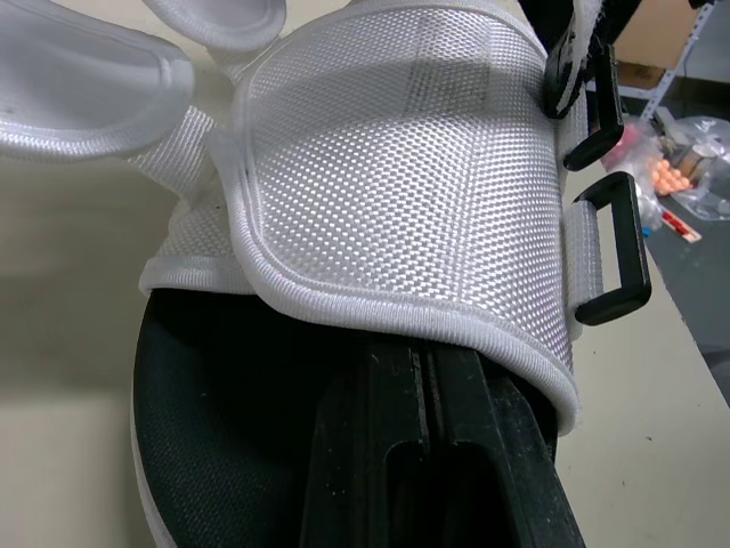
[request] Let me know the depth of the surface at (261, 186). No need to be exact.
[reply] roughly 90 millimeters
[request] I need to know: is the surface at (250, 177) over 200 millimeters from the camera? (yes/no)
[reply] no
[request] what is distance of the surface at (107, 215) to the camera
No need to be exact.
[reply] roughly 142 millimeters
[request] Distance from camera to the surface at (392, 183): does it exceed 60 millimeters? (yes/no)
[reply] yes
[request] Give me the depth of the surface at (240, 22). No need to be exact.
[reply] roughly 141 millimeters
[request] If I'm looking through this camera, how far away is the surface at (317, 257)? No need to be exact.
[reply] roughly 77 millimeters
